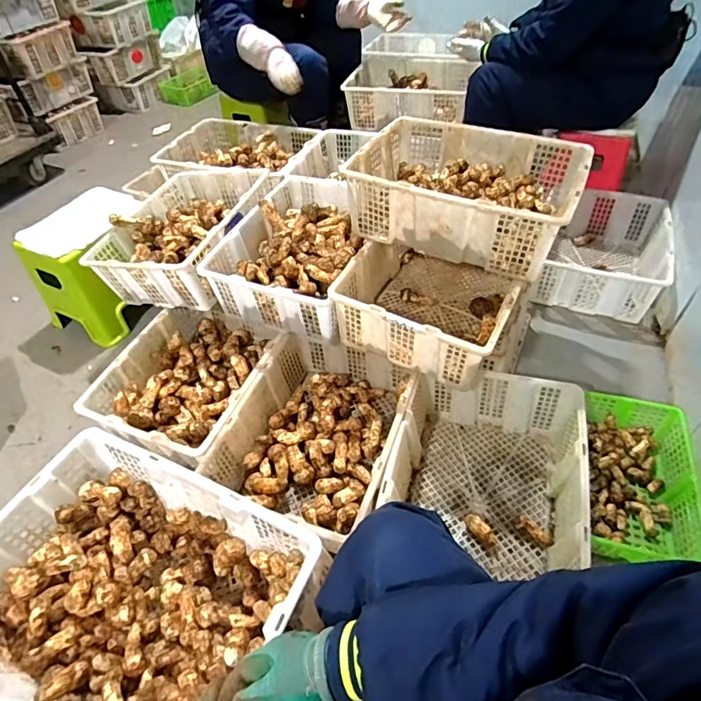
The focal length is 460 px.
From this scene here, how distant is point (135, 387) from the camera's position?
1122 mm

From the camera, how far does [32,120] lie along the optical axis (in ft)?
6.135

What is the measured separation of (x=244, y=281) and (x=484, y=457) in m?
0.674

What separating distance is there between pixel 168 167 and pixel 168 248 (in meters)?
0.401

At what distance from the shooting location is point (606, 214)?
1.473 meters

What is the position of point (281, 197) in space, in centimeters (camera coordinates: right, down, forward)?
(-20.2, -44.8, 134.8)

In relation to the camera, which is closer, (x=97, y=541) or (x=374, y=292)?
(x=97, y=541)

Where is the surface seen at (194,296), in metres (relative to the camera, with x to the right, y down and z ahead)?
(-0.386, -0.135, 1.146)

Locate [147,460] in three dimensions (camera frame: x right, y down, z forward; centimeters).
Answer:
(-33.0, 17.9, 75.1)

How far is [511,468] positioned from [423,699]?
71.2cm

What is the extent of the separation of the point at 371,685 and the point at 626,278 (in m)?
1.120

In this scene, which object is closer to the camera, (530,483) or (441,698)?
(441,698)

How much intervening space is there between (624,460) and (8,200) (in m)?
2.398

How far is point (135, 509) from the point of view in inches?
31.52

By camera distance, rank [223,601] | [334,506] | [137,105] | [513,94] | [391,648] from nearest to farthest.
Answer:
1. [391,648]
2. [223,601]
3. [334,506]
4. [513,94]
5. [137,105]

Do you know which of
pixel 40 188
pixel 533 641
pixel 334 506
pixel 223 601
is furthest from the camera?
pixel 40 188

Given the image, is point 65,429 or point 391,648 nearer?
point 391,648

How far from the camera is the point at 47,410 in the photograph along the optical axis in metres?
1.211

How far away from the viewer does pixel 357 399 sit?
114.3cm

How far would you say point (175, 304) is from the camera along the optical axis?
120.4 centimetres

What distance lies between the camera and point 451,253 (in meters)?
0.998

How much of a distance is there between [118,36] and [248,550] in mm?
2533

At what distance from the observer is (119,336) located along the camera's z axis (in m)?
1.373
